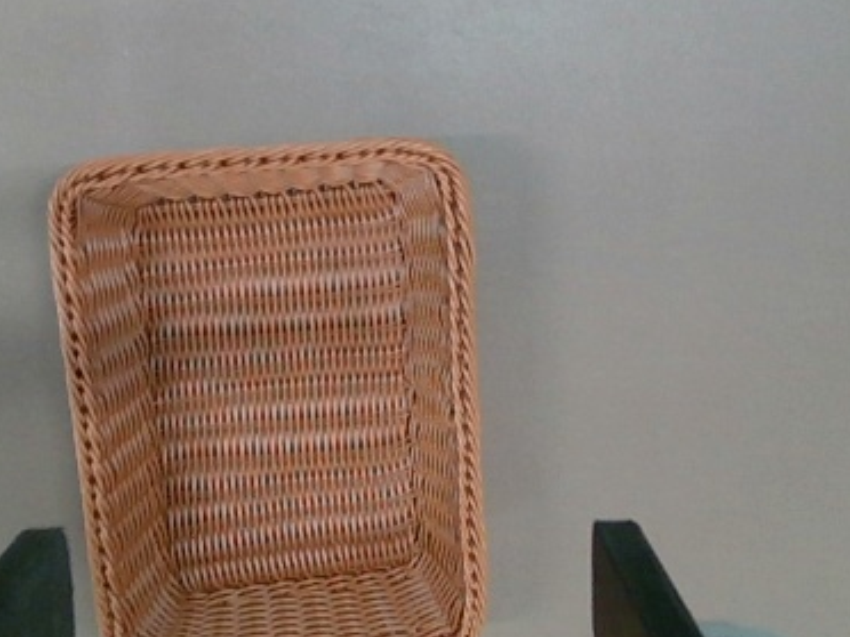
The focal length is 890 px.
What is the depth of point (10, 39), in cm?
54.2
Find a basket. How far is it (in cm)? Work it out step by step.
Position in the image: (110, 423)
Edges: (74, 427), (475, 400)
Size in pixels = √((475 - 74)² + (427 - 400)²) = 402 px
True size ≈ 24.2 cm
Depth = focal length · true size / size in pixels = 890 · 24.2 / 402 = 53.6 cm
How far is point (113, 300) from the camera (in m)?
0.55
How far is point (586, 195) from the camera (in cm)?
57.6
